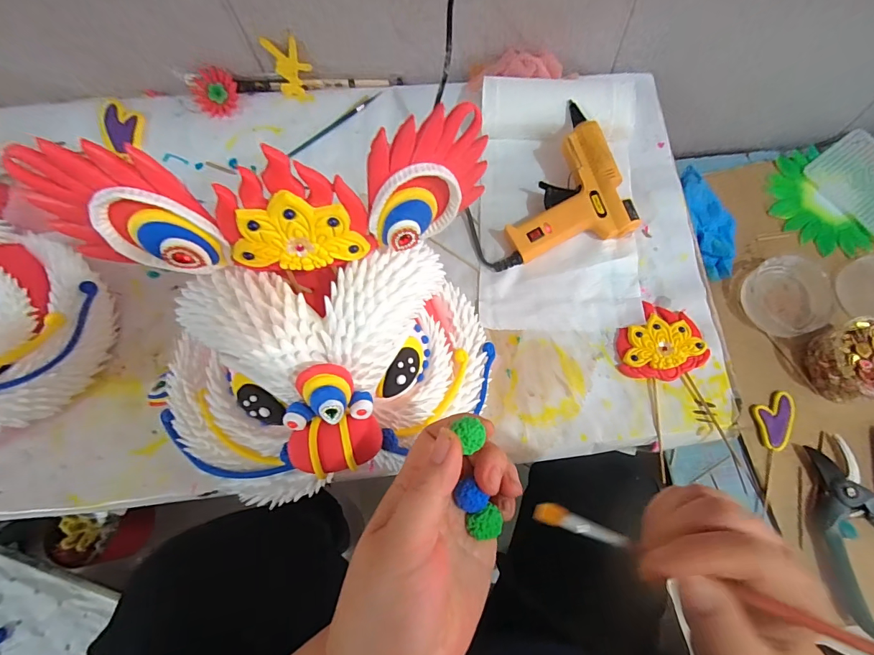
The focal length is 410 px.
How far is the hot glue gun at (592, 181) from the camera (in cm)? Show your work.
Edges: (580, 109), (501, 269)
Real size ≈ 17.6 cm
Size in pixels = √((580 − 501)² + (269 − 109)²) = 178 px
Depth = focal length × real size ÷ size in pixels = 410 × 17.6 ÷ 178 = 40.5 cm
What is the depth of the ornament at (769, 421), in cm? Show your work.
Edges: (775, 390), (775, 452)
Real size ≈ 7.6 cm
Size in pixels = 452 − 390 = 62 px
Depth = focal length × real size ÷ size in pixels = 410 × 7.6 ÷ 62 = 50.3 cm
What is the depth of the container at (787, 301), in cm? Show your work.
Edges: (739, 297), (835, 298)
Real size ≈ 12.7 cm
Size in pixels = √((835 − 739)² + (298 − 297)²) = 96 px
Depth = focal length × real size ÷ size in pixels = 410 × 12.7 ÷ 96 = 54.2 cm
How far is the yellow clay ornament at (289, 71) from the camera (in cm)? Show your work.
Edges: (271, 41), (298, 99)
Real size ≈ 6.9 cm
Size in pixels = √((298 − 271)² + (99 − 41)²) = 64 px
Depth = focal length × real size ÷ size in pixels = 410 × 6.9 ÷ 64 = 44.2 cm
